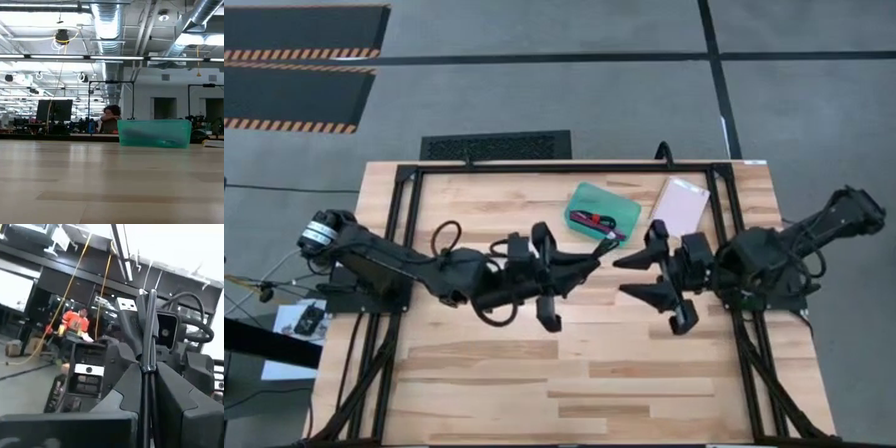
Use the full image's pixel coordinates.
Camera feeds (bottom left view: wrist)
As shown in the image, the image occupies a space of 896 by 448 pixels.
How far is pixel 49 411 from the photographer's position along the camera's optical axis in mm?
2429

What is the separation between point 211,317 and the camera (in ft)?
13.93

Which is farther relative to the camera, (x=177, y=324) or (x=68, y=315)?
(x=68, y=315)

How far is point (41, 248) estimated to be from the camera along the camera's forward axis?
4.82 metres

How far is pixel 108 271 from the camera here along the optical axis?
4.56 meters

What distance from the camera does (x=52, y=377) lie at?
12.443 feet

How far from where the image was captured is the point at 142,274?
4457mm

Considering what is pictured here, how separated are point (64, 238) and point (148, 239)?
1951 mm

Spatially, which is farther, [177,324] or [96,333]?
[96,333]

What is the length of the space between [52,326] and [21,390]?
156.2 centimetres

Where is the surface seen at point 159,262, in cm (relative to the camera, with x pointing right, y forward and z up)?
(101.7, 428.5, 157.6)

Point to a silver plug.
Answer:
(127, 304)

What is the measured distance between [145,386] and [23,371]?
3937 mm

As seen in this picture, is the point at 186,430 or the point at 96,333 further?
the point at 96,333

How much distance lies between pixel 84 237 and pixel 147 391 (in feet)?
16.12

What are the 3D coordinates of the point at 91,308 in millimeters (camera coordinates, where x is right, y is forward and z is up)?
(-438, 4518, 598)

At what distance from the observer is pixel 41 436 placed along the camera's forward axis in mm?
37

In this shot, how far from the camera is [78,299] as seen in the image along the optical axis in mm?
4572
